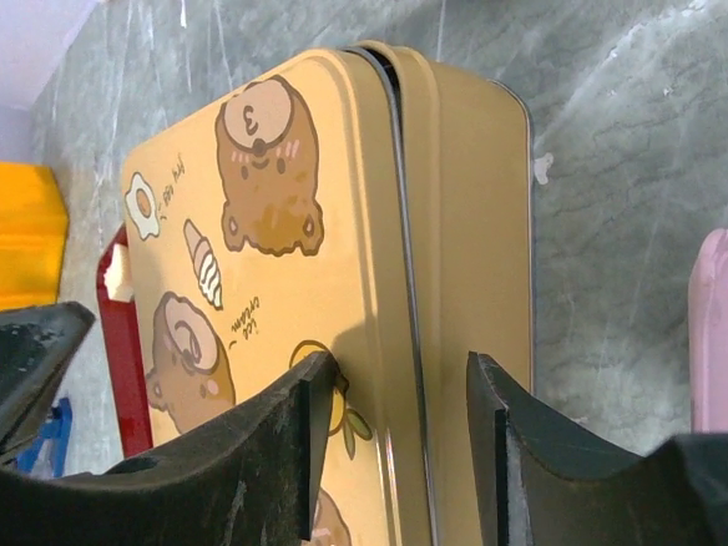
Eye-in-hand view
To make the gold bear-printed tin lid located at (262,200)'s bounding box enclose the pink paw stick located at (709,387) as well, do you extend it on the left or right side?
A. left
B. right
B
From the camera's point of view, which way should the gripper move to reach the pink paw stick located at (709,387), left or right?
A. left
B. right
B
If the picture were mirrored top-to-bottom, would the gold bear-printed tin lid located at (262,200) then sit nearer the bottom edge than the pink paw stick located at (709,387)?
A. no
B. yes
B
